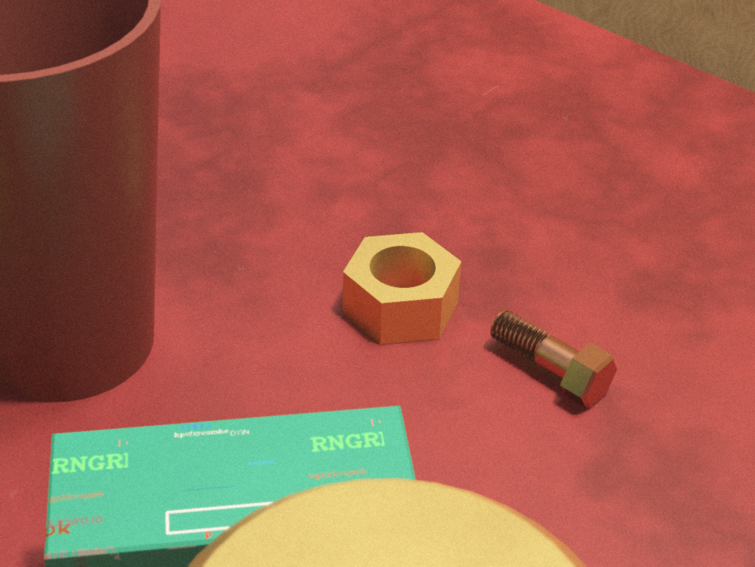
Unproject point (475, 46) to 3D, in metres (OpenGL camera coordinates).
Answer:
(0.040, 0.097, -0.553)

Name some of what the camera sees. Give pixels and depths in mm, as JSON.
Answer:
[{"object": "nut", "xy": [401, 269], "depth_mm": 431}, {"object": "bolt", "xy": [559, 358], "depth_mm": 395}]

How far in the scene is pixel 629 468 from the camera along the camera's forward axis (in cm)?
37.8

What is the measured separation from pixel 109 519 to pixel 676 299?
0.689 ft

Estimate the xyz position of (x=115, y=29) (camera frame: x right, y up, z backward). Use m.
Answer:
(-0.072, 0.070, -0.371)

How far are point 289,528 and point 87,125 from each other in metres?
0.146

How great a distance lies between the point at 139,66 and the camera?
1.094ft

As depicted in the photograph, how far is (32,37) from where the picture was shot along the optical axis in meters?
0.380

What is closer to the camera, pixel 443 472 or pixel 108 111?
pixel 108 111

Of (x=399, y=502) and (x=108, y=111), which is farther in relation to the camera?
(x=108, y=111)

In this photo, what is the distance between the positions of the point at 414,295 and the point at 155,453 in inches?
4.55

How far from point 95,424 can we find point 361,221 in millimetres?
123

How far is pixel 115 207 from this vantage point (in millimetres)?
353

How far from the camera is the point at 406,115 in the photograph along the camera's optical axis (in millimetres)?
512

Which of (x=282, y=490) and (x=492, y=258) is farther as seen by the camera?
(x=492, y=258)

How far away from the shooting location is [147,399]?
1.293ft

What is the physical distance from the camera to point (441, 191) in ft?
1.560

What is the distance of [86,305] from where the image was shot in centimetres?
36.8
